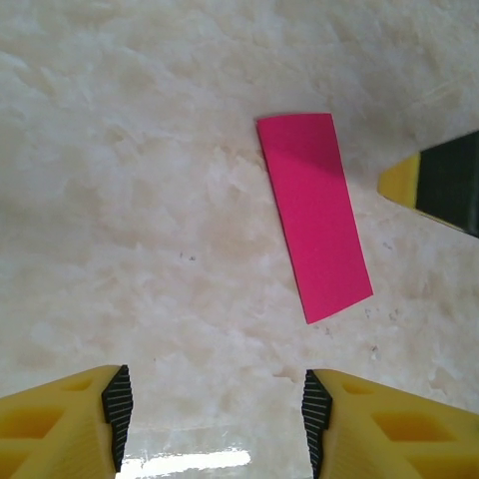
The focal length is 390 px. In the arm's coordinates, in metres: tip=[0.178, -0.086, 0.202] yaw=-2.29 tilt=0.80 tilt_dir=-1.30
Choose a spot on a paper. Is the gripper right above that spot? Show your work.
Paper: pixel (299, 145)
Where the gripper would land: (74, 341)
Error right in the image ≈ 0.196 m
Error up in the image ≈ 0.181 m
Image right, in the arm's axes = (cos(yaw), sin(yaw)) = (cos(-2.29), sin(-2.29)) = (-0.659, -0.752)
Image up, in the arm's axes = (-sin(yaw), cos(yaw)) = (0.752, -0.659)
Move = error right × image right + error up × image up = 0.196 × (-0.659, -0.752) + 0.181 × (0.752, -0.659) = (0.007, -0.267) m
Target = tip + move = (0.178, -0.086) + (0.007, -0.267) = (0.185, -0.353) m
Length of the move = √(0.007² + (-0.267)²) = 0.267 m
Lined up (within 0.02 m)? 0.267 ≥ 0.02, so no
